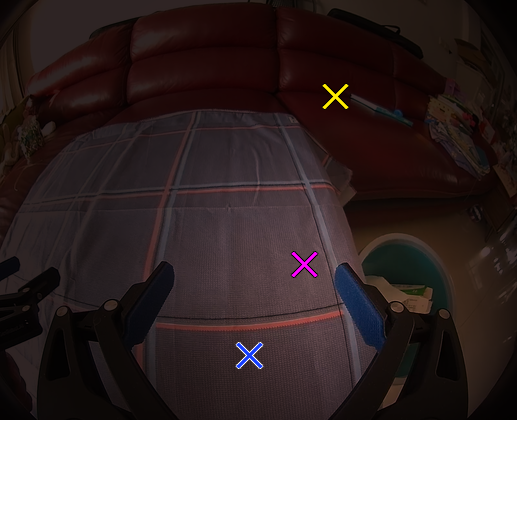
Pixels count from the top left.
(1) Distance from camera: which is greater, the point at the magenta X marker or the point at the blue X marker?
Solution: point at the magenta X marker
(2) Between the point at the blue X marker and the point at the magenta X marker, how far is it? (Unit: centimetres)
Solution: 9.4
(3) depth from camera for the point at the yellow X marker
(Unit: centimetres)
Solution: 75.5
